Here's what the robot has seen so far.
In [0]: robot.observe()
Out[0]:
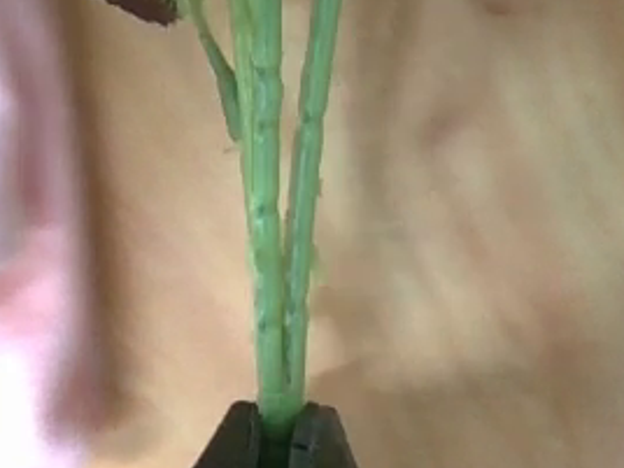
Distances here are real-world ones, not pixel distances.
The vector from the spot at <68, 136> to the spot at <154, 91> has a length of 1.6 cm.
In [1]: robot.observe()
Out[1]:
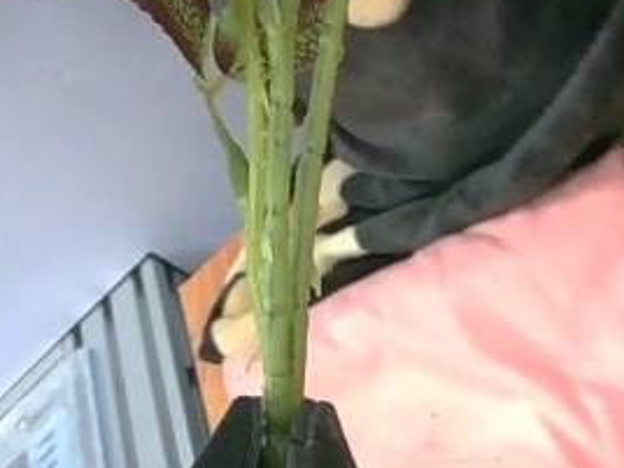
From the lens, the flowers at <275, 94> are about 14.1 cm away.
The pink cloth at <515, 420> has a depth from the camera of 35.2 cm.
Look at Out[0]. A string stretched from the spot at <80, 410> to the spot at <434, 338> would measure 5.7 cm.
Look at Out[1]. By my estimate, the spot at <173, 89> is 55.6 cm from the camera.
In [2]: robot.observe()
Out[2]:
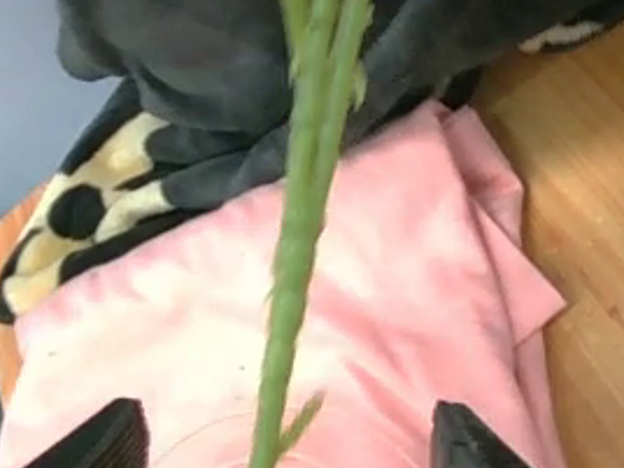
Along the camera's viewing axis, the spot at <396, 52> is 32.8 cm out.
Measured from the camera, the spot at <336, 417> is 34.2 cm away.
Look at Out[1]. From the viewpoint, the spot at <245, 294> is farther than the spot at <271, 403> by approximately 36.1 cm.
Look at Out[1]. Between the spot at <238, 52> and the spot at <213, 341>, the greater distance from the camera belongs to the spot at <213, 341>.
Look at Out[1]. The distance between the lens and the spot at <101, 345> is 61.7 cm.
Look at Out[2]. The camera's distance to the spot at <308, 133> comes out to 16.6 cm.
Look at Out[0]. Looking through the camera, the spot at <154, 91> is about 16.2 cm away.
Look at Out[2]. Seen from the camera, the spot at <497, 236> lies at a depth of 34.8 cm.
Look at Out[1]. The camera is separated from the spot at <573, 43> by 31.6 cm.
